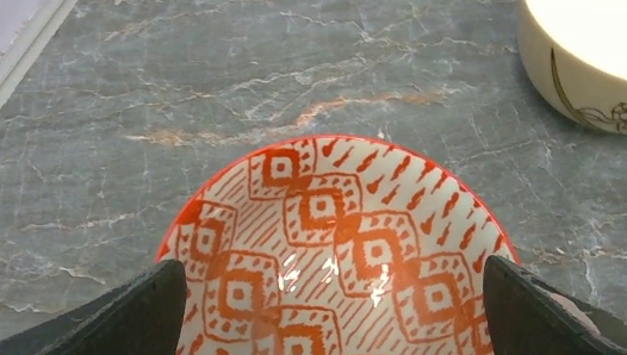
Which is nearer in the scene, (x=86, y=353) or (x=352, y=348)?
(x=86, y=353)

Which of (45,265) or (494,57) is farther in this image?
(494,57)

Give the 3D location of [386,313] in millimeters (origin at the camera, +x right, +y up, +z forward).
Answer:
(29, -53, 196)

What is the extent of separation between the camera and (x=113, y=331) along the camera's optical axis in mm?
102

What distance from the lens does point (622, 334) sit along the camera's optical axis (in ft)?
0.28

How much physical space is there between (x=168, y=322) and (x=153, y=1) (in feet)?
0.88

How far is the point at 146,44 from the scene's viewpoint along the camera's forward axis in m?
0.32

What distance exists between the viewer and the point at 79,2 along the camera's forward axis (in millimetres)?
351

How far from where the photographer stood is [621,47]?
257 millimetres

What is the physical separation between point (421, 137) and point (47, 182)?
19.8 cm

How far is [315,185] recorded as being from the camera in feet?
0.63

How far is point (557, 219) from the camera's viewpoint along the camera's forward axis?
9.33 inches

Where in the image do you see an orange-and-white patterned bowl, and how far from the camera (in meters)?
(337, 327), 0.195 meters

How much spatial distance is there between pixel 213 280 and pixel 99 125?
15.8 cm

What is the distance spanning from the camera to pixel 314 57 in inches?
12.04

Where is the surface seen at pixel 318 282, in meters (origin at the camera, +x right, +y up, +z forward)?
(0.002, -0.042, 0.202)

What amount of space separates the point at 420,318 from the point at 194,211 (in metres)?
0.09

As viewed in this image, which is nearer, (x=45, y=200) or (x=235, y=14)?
(x=45, y=200)
